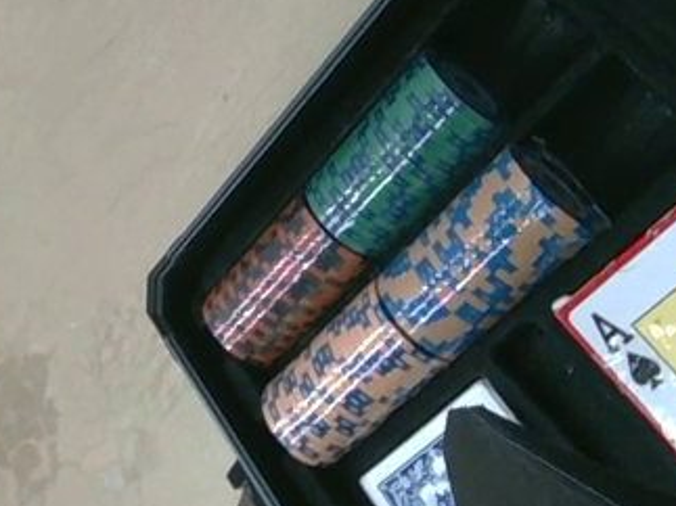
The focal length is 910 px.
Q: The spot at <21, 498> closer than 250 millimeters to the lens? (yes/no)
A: no
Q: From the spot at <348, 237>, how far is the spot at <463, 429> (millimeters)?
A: 193 millimeters
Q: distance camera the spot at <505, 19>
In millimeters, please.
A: 326 millimeters
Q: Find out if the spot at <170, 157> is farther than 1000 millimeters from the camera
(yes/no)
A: no
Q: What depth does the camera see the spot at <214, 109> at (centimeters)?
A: 41.9 centimeters
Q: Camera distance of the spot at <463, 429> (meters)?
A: 0.143 meters
